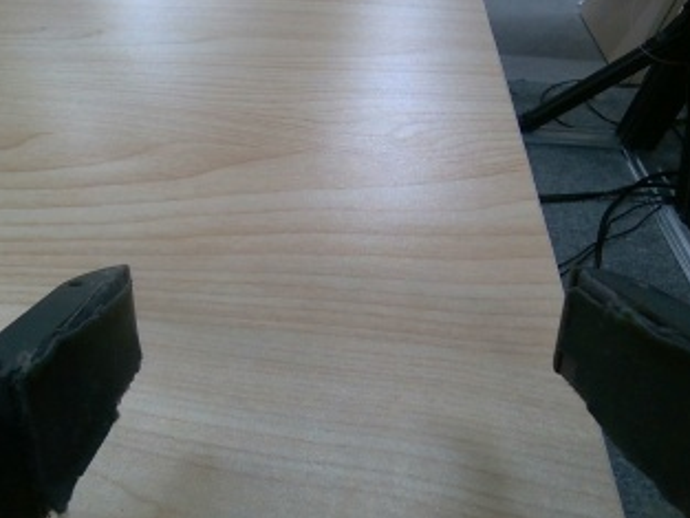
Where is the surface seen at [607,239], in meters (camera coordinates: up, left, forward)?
(0.037, -0.480, 0.919)

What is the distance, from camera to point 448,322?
0.142 meters

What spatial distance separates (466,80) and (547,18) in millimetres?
1579

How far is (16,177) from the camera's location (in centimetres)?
17.3

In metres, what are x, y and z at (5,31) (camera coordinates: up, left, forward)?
(0.128, 0.191, 0.254)

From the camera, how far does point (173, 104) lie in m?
0.212

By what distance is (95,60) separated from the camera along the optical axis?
0.236 m

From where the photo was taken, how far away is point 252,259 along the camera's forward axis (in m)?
0.153

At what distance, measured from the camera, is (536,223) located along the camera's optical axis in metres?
0.173

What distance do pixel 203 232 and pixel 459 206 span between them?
3.57 inches

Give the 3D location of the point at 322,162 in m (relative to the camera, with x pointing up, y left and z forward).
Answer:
(0.038, 0.009, 0.189)

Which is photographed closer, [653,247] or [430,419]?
[430,419]

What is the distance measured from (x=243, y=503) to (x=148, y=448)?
27 mm

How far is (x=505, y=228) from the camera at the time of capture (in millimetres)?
170

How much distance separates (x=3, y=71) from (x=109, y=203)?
0.420ft

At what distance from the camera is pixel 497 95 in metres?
0.230

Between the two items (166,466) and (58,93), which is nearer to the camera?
(166,466)

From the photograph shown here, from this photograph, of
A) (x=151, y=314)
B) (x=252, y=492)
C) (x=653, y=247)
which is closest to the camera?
(x=252, y=492)

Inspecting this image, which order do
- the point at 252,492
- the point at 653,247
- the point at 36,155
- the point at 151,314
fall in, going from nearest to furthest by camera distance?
the point at 252,492 < the point at 151,314 < the point at 36,155 < the point at 653,247

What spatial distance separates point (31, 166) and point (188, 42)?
0.382 feet

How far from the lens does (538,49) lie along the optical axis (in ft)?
4.637

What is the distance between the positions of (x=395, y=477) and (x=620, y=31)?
157.3cm

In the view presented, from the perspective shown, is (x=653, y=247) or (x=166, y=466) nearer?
(x=166, y=466)
